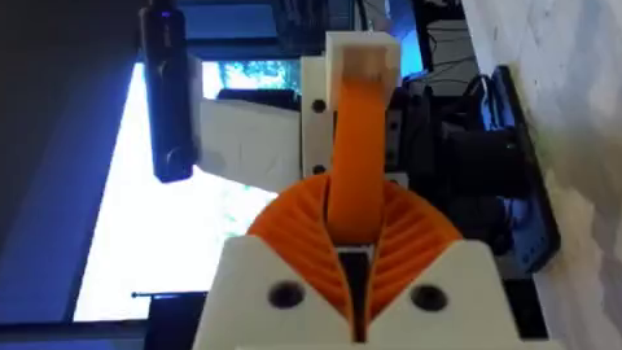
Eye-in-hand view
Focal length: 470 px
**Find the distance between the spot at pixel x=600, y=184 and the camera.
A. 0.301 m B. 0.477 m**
A

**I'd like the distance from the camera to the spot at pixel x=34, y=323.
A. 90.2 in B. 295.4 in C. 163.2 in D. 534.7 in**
A

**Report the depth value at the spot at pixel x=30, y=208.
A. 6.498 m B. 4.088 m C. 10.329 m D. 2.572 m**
D

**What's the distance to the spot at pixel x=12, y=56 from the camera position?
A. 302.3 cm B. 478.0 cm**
A

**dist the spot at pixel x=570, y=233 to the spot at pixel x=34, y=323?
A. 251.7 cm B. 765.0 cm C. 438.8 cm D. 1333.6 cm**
A

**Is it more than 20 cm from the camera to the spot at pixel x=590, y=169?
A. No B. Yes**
B

